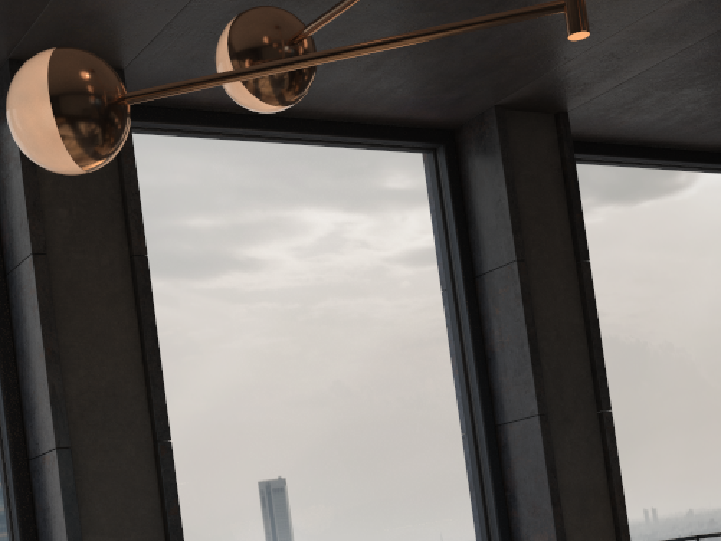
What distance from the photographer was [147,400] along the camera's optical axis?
13.0ft

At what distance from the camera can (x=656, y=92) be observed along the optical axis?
5.22m

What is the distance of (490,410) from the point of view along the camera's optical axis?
16.5ft

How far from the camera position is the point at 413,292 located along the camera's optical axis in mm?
5007

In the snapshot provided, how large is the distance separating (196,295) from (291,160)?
690 mm

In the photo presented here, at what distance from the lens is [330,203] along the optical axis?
4.90 m

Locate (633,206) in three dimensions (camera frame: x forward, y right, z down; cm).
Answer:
(581, 121, -27)

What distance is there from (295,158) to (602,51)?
115 cm

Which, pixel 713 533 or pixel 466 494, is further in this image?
pixel 713 533

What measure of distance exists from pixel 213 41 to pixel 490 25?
230 cm

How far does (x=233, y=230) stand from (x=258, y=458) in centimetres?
82

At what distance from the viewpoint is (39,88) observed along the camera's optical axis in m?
1.95

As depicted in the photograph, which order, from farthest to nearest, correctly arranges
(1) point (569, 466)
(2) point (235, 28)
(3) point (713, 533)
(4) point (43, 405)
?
(3) point (713, 533), (1) point (569, 466), (4) point (43, 405), (2) point (235, 28)

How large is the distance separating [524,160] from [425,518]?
4.76 ft

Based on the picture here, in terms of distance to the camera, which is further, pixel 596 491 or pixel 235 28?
pixel 596 491

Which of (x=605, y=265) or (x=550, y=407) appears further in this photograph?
(x=605, y=265)

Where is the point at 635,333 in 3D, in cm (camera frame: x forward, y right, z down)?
(562, 120, 28)

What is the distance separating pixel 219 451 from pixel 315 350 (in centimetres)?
57

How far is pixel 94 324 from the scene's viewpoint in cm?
394

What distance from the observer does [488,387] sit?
5.04 metres

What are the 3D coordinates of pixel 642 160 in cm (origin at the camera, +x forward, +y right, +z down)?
(587, 125, -47)

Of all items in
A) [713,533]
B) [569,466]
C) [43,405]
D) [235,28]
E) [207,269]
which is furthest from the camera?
[713,533]

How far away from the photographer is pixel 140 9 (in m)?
3.82
